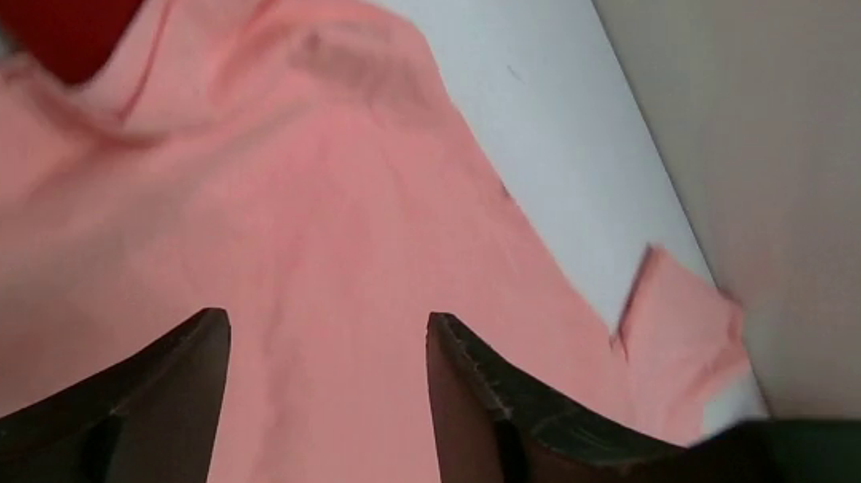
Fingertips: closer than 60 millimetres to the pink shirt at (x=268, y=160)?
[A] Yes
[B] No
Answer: B
